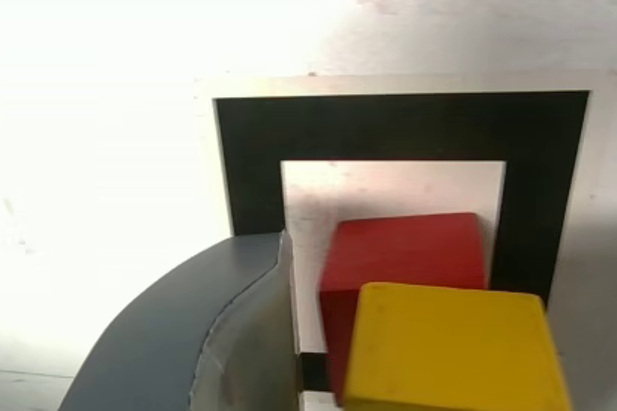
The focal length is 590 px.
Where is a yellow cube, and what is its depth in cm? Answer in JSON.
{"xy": [455, 396], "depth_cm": 10.9}
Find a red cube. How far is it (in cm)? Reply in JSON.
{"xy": [434, 251], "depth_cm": 15.3}
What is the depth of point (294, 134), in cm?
16.5
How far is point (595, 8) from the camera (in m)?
0.134
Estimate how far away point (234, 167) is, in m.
0.174
